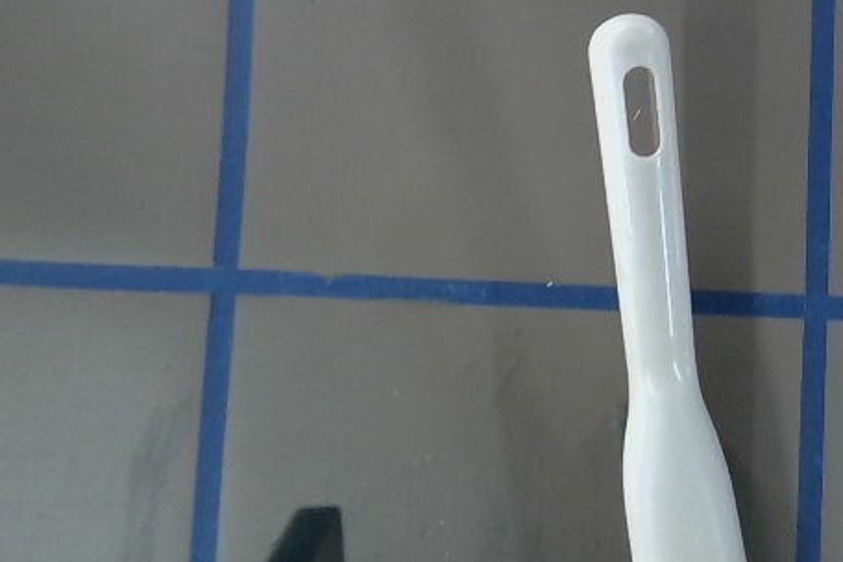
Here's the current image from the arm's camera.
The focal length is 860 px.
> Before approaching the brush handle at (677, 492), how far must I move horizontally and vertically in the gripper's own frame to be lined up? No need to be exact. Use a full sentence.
The alignment correction needed for the brush handle at (677, 492) in the gripper's frame is 0.03m right and 0.04m down.
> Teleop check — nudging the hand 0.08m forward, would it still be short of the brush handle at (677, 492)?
yes
